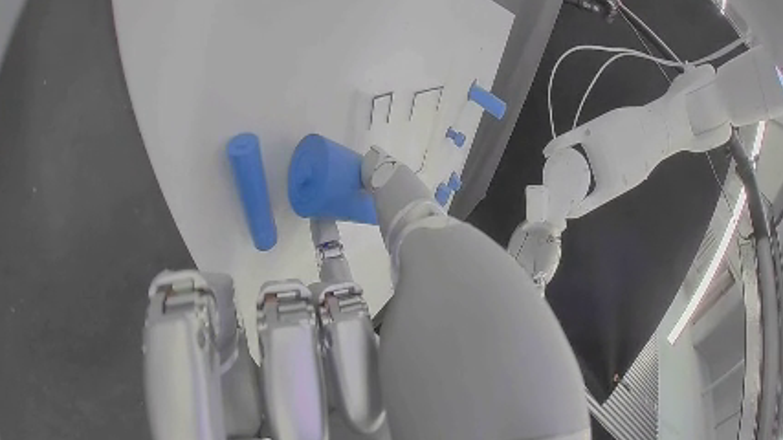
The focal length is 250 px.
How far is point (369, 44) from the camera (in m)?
0.125
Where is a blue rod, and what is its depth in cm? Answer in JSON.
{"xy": [252, 186], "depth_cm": 9.7}
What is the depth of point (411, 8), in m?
0.132
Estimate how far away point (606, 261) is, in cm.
76.1
